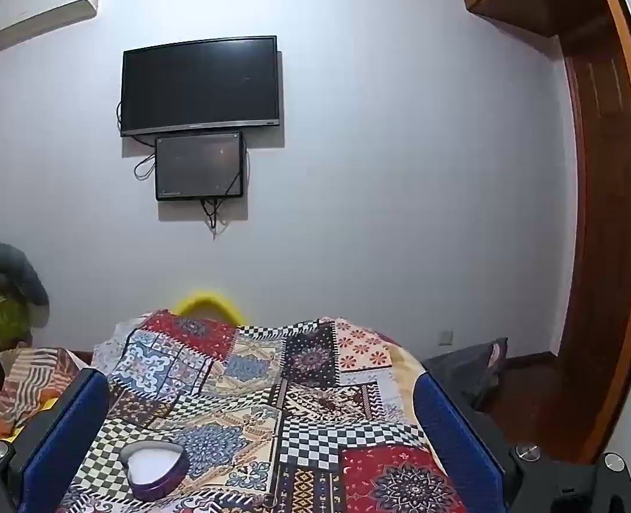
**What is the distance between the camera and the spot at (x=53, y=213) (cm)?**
146.8

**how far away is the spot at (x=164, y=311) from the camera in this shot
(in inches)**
39.0

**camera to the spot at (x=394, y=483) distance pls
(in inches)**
15.6

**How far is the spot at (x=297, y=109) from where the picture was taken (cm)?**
155.6

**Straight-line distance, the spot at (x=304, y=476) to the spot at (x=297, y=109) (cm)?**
148.9

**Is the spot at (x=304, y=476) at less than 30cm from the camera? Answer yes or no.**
No

